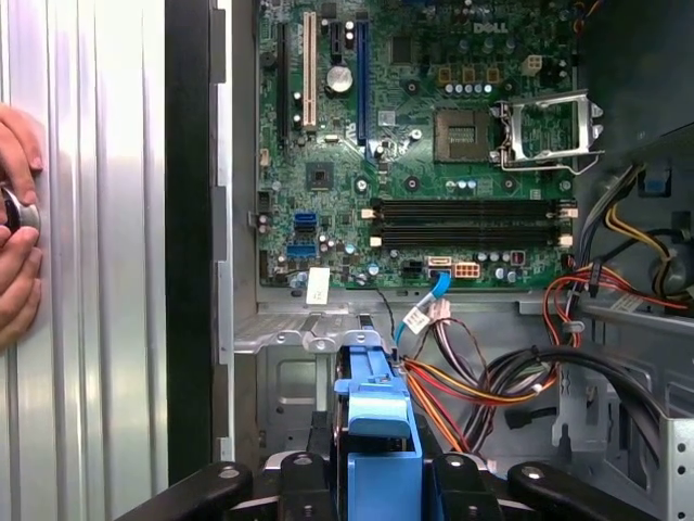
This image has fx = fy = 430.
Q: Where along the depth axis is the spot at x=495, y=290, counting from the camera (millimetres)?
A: It's 337 mm away.
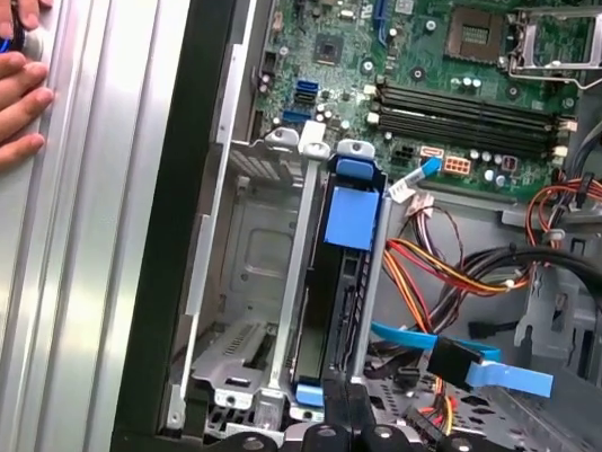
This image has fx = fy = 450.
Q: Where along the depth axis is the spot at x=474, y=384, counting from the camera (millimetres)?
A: It's 146 mm away.
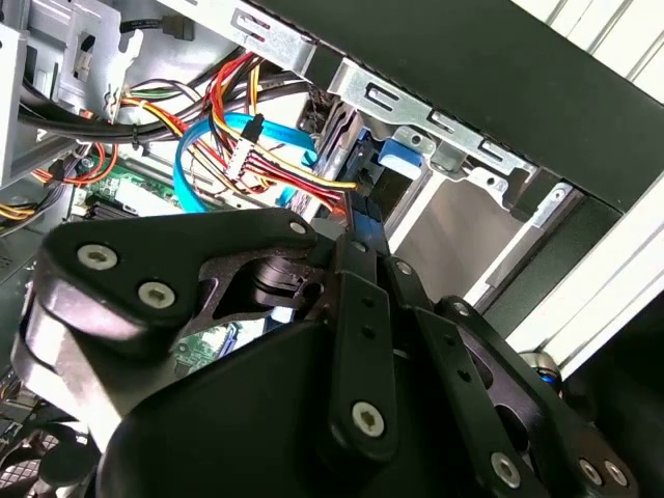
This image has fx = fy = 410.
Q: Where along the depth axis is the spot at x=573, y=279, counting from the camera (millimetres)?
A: It's 388 mm away.
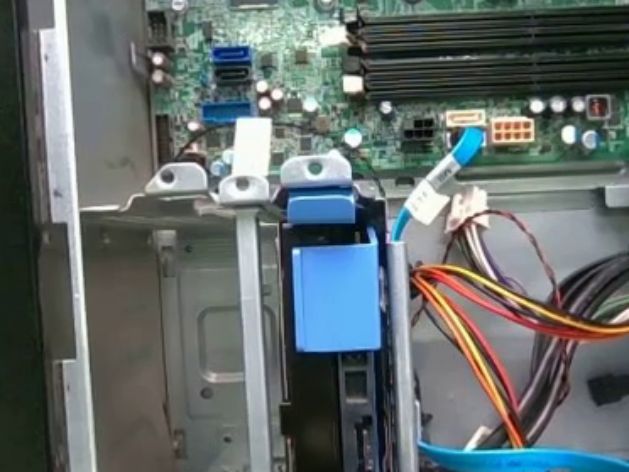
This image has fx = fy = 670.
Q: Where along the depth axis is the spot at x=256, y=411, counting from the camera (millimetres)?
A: It's 170 mm away.
